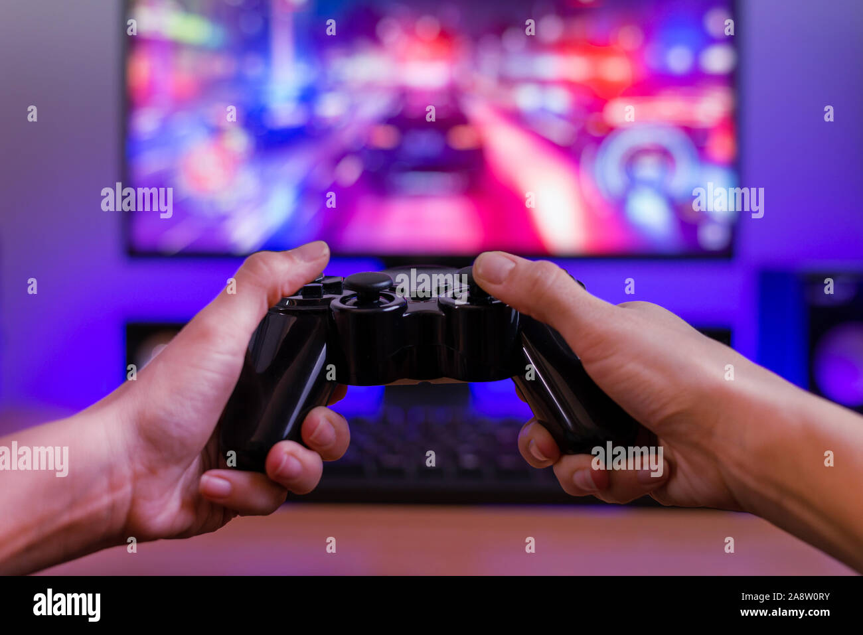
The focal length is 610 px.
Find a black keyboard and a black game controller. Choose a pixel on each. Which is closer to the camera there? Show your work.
Black keyboard: pixel (453, 470), depth ≈ 38.2 cm
Black game controller: pixel (407, 352), depth ≈ 25.2 cm
Depths: 25.2 < 38.2
Closer: black game controller
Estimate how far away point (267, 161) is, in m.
0.456
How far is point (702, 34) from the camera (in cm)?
43.8
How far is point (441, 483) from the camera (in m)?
0.376
